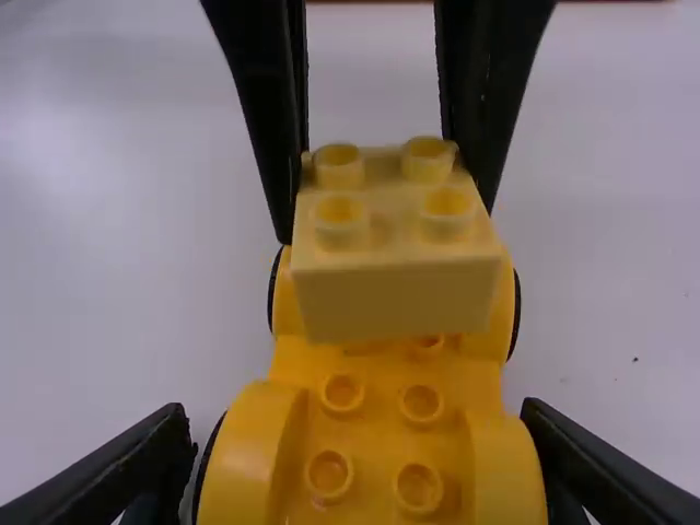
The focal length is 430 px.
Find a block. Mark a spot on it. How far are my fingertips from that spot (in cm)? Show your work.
Where the fingertips would meet: at (354, 424), depth ≈ 9.5 cm
Block: at (399, 256), depth ≈ 6.7 cm
Ahead = object depth − fingertip depth = 6.7 − 9.5 = -2.8 cm
Right of the fingertips ≈ 0.7 cm
Down from the fingertips ≈ -3.7 cm
Straight-line distance = √(ahead² + right² + down²) = √((-2.8)² + 0.7² + (-3.7)²) = 4.7 cm
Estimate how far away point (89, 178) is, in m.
0.178
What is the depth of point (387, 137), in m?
0.197
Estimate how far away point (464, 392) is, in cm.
8.3
